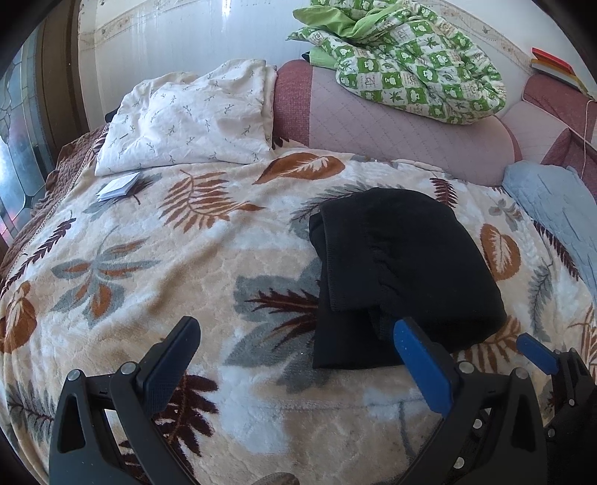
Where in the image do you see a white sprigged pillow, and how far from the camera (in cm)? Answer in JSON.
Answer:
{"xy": [187, 119], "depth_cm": 33.5}

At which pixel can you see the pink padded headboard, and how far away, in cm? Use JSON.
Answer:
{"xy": [392, 131], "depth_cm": 42.8}

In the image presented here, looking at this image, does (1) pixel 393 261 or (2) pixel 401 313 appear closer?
(2) pixel 401 313

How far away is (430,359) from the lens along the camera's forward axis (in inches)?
2.76

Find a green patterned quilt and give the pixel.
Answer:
(403,56)

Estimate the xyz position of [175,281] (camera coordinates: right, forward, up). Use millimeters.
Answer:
(-117, 198, -30)

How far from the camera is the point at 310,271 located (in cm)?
22.7

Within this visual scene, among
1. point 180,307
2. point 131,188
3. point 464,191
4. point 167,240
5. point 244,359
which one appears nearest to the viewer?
point 244,359

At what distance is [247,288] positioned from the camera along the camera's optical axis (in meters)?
0.207

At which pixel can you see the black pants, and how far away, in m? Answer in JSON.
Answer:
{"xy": [396, 269], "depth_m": 0.161}

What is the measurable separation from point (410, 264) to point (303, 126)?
40.1cm

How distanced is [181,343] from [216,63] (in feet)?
2.758

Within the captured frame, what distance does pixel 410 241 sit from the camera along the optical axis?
0.182 m

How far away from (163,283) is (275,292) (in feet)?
0.359

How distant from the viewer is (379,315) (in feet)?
0.510

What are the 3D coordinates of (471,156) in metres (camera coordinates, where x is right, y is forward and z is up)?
(0.448, 0.427, 0.243)

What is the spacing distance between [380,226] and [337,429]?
0.547ft

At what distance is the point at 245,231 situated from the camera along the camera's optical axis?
26.0cm

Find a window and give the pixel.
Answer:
(19, 149)

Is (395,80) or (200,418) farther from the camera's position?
(395,80)

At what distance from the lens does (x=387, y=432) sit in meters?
0.117

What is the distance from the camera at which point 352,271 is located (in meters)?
0.165

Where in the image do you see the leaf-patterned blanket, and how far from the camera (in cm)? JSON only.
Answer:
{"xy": [157, 261], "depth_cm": 21.4}
